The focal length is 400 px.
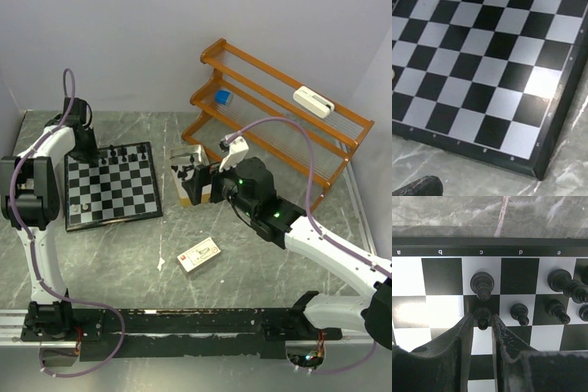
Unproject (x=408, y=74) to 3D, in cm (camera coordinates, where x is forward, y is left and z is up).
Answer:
(49.2, 9.0, 2.6)

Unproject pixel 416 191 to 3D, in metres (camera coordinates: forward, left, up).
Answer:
(0.132, 0.023, -0.030)

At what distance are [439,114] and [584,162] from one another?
16.6 cm

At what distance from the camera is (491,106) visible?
0.422 metres

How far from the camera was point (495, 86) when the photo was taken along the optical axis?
43.1 cm

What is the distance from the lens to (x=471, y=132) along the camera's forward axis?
0.419 meters

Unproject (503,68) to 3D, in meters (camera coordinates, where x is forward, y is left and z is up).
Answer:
(0.437, -0.016, 0.031)

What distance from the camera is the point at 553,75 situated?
0.406 m

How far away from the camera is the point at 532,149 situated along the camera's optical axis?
380mm

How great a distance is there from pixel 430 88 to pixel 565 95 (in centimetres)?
15.7

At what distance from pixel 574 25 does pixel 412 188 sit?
12.93 inches

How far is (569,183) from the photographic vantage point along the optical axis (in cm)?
36.5

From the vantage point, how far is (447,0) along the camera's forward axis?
1.704 ft

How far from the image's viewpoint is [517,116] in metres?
0.404

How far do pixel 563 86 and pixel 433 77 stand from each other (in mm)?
155

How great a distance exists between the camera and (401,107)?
475 millimetres

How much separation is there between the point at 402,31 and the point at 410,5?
0.130ft

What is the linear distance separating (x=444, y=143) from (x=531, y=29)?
0.499 ft
